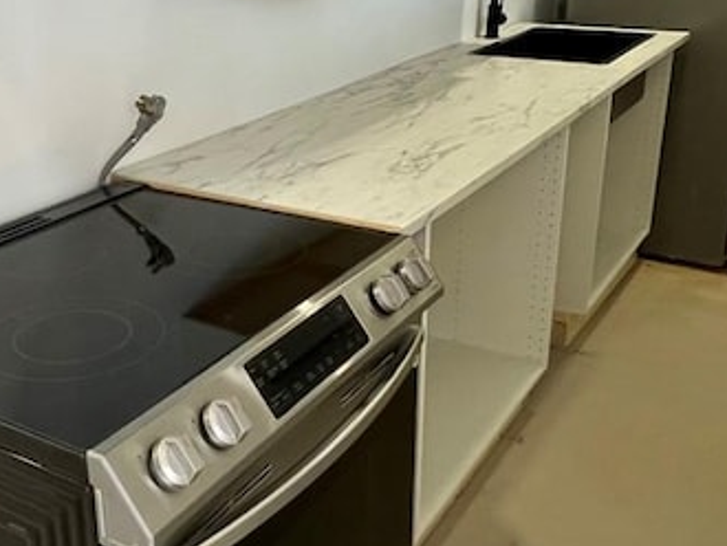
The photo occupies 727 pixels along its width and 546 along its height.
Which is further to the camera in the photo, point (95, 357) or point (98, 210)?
point (98, 210)

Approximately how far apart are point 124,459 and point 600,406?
2.07 m

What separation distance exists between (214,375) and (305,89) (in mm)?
1400

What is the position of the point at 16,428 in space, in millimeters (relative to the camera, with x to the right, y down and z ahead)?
(-368, 165, 987)

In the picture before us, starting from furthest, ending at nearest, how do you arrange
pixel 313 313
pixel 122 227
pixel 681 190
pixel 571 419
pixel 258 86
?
pixel 681 190 → pixel 571 419 → pixel 258 86 → pixel 122 227 → pixel 313 313

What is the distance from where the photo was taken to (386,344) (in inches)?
55.4

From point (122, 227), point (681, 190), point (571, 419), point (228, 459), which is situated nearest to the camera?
point (228, 459)

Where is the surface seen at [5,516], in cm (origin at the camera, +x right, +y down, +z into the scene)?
(-40, 27, 104)

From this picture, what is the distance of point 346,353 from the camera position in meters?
1.30

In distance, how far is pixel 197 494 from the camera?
3.33 ft

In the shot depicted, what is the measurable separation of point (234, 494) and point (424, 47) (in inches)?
85.1

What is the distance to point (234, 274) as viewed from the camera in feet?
4.56

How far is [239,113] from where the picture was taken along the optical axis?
2.12m

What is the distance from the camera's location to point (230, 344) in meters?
1.19

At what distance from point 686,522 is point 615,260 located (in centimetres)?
121

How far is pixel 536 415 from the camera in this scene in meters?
2.75

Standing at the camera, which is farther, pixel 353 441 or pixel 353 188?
pixel 353 188

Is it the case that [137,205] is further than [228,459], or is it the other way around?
[137,205]

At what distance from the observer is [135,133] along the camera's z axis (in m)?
1.75

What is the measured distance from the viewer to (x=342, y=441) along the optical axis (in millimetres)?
1290

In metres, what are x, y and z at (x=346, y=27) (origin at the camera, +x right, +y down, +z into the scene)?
(-0.05, -0.66, 2.52)

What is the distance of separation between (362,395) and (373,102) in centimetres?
120

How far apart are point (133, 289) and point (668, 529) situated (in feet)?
4.98
